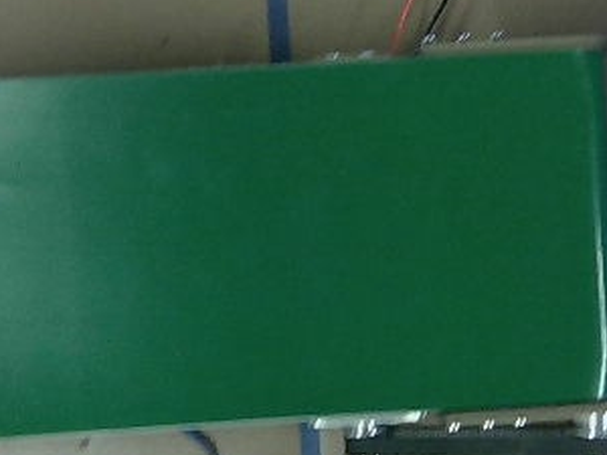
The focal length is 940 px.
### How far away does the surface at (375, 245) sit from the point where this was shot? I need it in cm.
39.4 cm, roughly.

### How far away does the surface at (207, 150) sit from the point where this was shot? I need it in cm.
39.4 cm, roughly.

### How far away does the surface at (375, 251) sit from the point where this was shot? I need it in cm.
39.4 cm, roughly.

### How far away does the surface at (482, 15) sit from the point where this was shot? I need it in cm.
46.0 cm, roughly.

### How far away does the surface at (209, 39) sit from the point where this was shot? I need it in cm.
46.2 cm, roughly.

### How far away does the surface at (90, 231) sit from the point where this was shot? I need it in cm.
39.6 cm, roughly.

